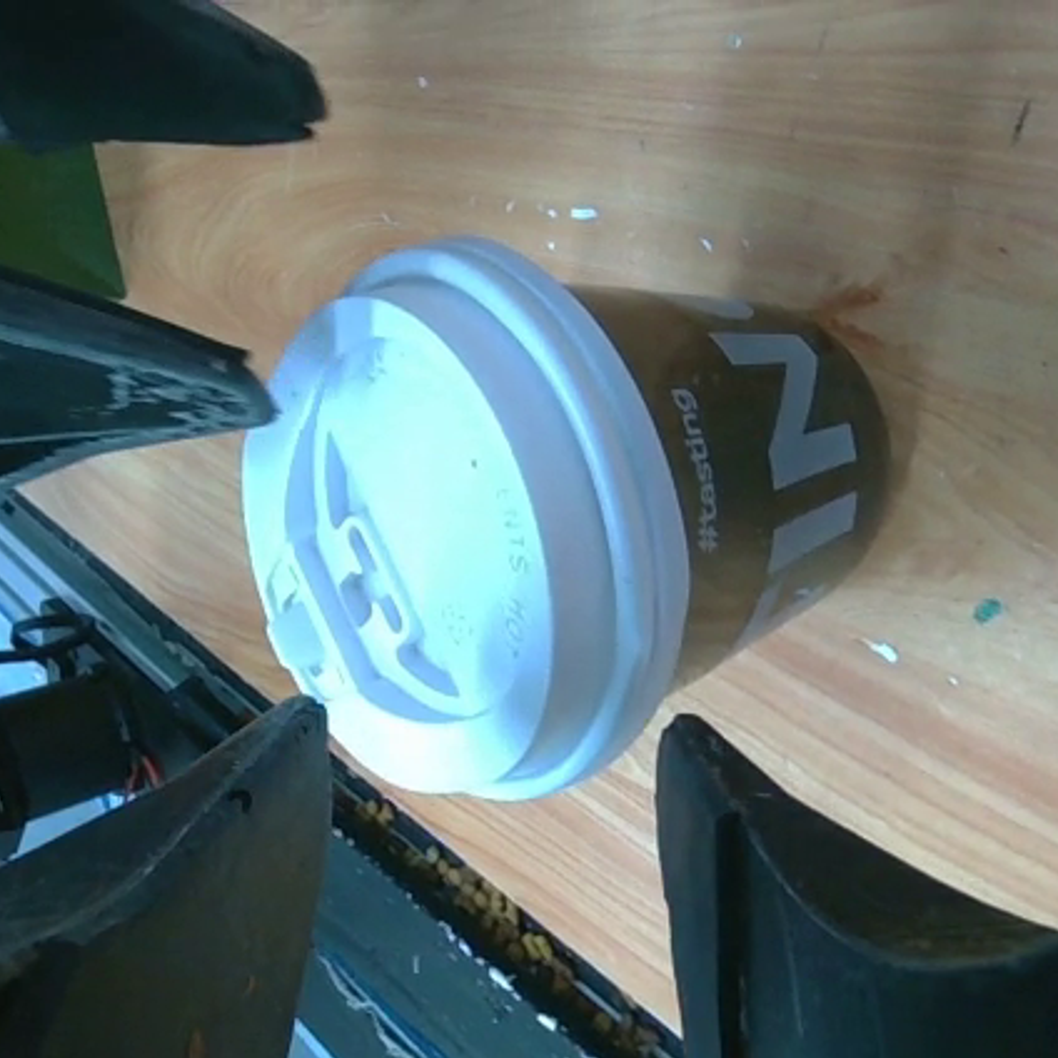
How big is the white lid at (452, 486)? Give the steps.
Physical size ≈ 8.4 cm
Opposite edges: (394, 255), (530, 797)
Apparent size = √((530 − 394)² + (797 − 255)²) = 559 px
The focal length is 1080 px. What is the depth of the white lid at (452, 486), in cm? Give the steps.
Distance = focal length × physical size ÷ apparent size = 1080 × 8.4 ÷ 559 = 16.2 cm
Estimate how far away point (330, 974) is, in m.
0.45
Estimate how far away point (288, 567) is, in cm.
18.4
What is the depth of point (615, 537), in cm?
14.3
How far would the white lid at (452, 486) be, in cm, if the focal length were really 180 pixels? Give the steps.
Distance = focal length × physical size ÷ apparent size = 180 × 8.4 ÷ 559 = 2.7 cm
